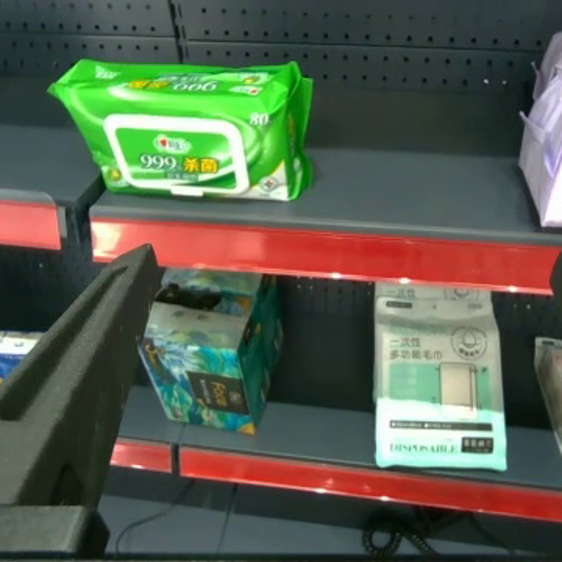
Q1. Would panning the wrist camera slightly left bring the green wipes pack nearer the image centre?
A. no
B. yes
A1. B

Q2. To look directly at the green wipes pack, should a person sharing the camera's viewpoint turn right or left?
A. right
B. left
A2. B

